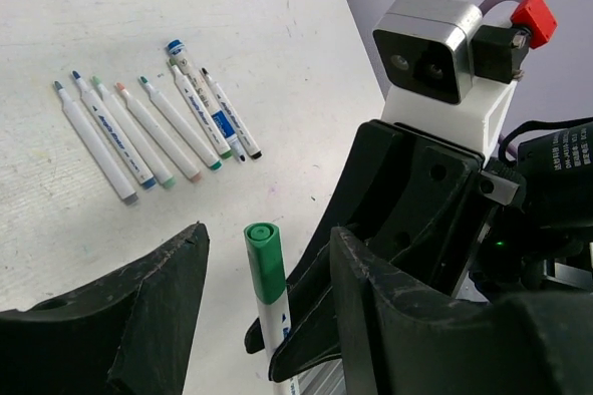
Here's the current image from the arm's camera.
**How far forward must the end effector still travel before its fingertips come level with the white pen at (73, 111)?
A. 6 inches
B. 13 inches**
A. 6 inches

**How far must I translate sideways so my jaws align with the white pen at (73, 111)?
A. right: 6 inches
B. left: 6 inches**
B. left: 6 inches

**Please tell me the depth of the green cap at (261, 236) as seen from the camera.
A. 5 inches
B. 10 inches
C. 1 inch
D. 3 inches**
A. 5 inches

